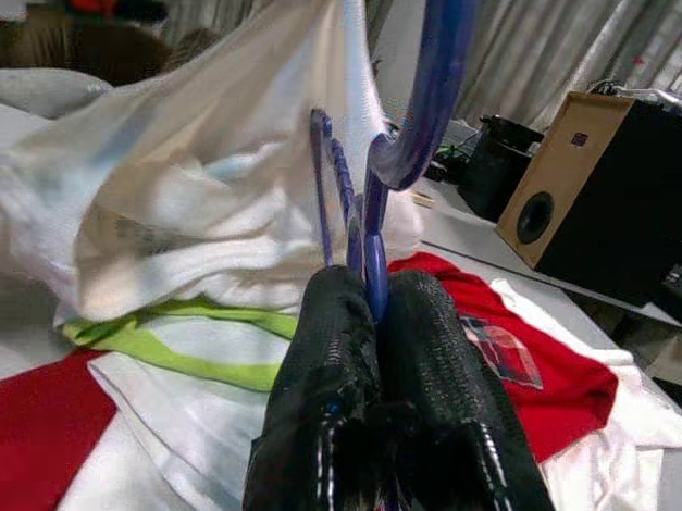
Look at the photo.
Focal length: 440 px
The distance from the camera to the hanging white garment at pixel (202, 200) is 24 cm.
